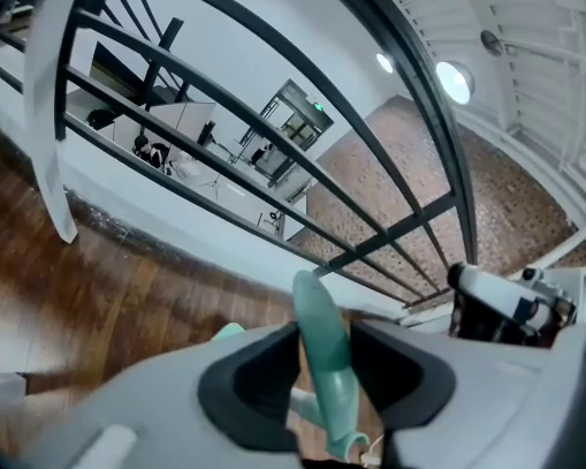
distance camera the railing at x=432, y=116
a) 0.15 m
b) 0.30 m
b) 0.30 m

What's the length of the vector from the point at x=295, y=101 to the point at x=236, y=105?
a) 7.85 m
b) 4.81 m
b) 4.81 m

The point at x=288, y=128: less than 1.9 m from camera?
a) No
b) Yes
a) No

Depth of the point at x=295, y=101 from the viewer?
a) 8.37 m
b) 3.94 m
b) 3.94 m

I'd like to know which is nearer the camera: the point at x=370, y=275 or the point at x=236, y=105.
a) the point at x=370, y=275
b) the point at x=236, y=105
b) the point at x=236, y=105

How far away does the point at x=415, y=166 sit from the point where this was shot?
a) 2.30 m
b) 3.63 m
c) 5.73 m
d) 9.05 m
a) 2.30 m

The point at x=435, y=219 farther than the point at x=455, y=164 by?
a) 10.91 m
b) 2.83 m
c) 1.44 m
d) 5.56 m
c) 1.44 m

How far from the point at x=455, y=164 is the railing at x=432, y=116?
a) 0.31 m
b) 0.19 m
b) 0.19 m

